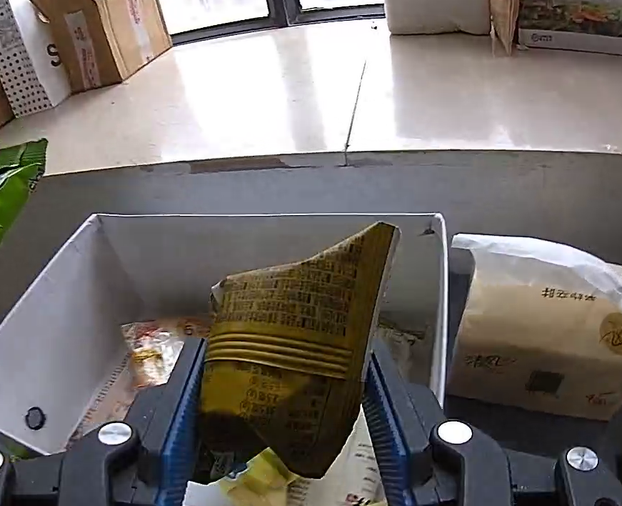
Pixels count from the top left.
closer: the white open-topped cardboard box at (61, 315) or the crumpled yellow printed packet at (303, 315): crumpled yellow printed packet
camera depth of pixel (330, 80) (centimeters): 48
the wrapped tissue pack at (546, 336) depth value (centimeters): 24
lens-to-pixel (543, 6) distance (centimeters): 46
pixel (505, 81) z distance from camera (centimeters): 42
